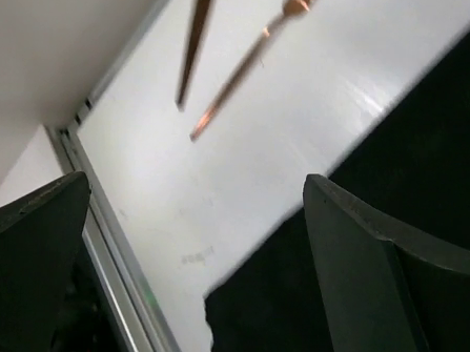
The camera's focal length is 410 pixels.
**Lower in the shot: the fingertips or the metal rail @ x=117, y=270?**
the metal rail @ x=117, y=270

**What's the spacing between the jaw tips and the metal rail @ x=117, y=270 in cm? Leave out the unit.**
36.6

